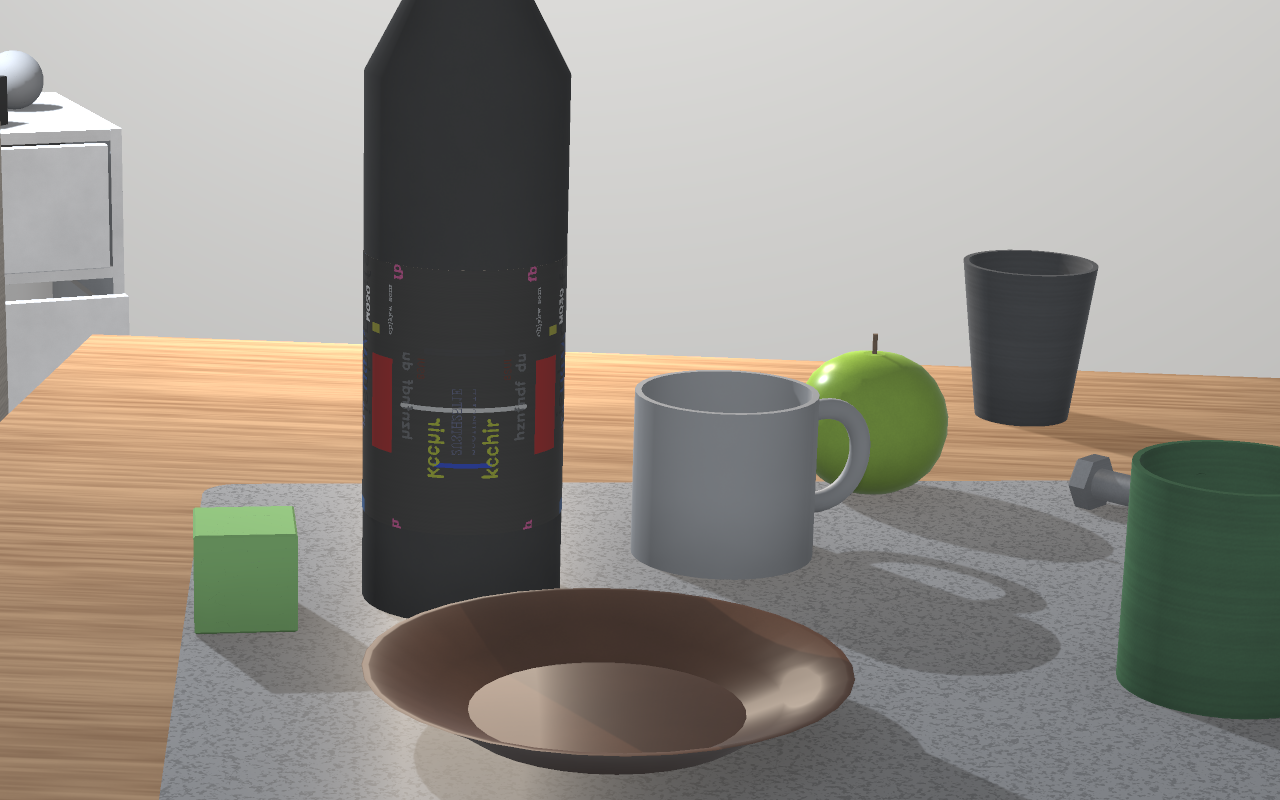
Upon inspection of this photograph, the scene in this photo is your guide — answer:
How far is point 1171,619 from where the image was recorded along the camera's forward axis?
3.586ft

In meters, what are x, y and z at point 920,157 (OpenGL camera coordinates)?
(0.478, 0.413, -4.662)

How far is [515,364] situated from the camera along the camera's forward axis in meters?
1.16

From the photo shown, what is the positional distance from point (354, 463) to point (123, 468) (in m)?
0.12

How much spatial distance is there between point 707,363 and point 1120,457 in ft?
0.96

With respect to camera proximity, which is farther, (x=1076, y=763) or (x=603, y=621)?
(x=603, y=621)

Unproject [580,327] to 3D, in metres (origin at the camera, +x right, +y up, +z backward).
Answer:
(-0.108, 0.131, -4.942)

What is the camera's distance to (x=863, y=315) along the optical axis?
15.613ft

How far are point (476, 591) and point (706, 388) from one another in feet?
0.63

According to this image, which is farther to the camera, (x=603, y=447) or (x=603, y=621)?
(x=603, y=447)

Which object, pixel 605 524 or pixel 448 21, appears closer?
pixel 448 21

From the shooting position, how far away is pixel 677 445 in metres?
1.24

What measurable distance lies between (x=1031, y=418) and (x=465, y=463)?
18.80 inches

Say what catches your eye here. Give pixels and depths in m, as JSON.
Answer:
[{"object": "mug", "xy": [733, 472], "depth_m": 1.235}]

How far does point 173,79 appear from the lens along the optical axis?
5.10m

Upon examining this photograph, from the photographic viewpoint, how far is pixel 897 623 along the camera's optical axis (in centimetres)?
119.4

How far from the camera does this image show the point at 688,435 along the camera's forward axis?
4.052 ft

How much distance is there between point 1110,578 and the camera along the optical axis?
126.6cm
